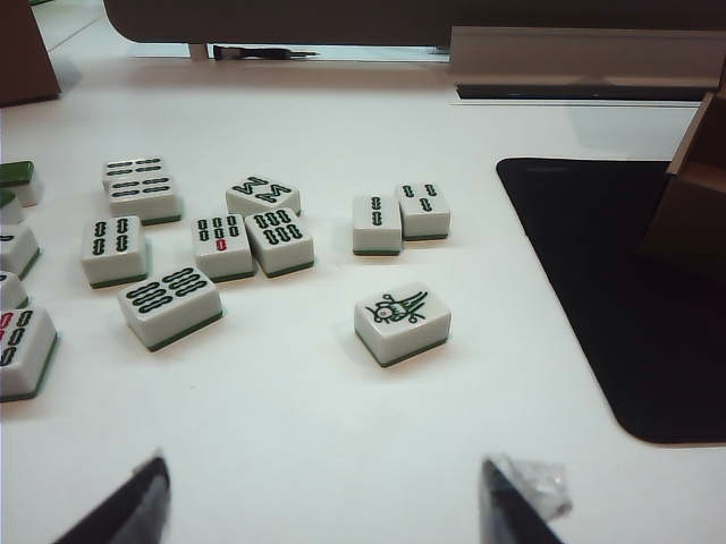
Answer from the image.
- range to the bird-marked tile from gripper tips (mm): 173
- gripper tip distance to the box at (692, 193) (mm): 306
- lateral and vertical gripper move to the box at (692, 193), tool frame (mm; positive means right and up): [198, -29]
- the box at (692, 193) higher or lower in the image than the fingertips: higher
